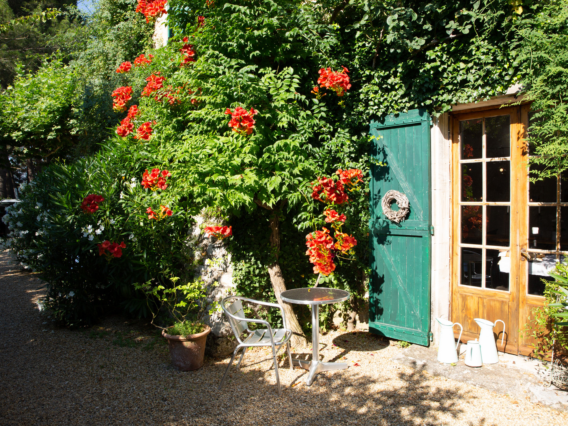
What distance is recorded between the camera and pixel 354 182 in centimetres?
361

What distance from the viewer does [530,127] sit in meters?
2.95

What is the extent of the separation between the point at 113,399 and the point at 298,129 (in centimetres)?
280

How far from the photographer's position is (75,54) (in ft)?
36.0

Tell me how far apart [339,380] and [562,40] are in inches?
127

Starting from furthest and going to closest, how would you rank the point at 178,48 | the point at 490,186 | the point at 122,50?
1. the point at 122,50
2. the point at 178,48
3. the point at 490,186

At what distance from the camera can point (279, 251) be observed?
4.11 m

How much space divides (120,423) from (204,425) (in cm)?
61

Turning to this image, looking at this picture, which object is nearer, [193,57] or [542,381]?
[542,381]

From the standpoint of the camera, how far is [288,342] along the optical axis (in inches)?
133

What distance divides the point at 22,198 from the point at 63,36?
8.66 meters

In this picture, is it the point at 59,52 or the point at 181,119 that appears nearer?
the point at 181,119

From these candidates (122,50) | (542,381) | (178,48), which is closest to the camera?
(542,381)

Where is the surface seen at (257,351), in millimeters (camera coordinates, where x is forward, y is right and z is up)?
(3983, -278, -1461)

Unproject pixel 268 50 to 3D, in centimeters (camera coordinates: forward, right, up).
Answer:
(365, -15, 157)

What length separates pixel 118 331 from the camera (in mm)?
4583

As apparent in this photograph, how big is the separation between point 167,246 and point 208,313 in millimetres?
978

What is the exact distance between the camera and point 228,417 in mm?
2743

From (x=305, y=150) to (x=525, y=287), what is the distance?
7.73 feet

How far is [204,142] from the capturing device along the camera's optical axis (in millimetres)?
3385

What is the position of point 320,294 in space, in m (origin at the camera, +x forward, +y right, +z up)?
(3.34, 0.33, -0.72)

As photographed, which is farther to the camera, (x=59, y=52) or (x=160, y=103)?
(x=59, y=52)

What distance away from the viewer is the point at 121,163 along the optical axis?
16.2 ft
